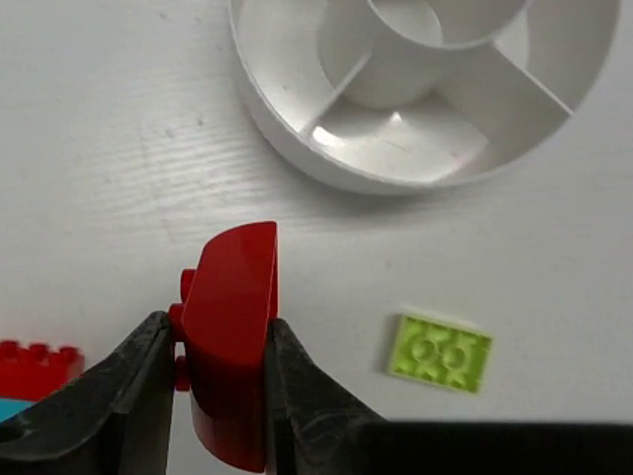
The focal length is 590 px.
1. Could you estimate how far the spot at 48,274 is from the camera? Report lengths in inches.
11.8in
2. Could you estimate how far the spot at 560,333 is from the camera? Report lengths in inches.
13.1in
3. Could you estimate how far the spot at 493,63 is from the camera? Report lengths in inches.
9.4in
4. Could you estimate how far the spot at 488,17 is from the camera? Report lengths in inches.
9.3in
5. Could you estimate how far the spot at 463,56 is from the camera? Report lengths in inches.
8.4in
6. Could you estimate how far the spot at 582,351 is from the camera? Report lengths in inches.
13.2in
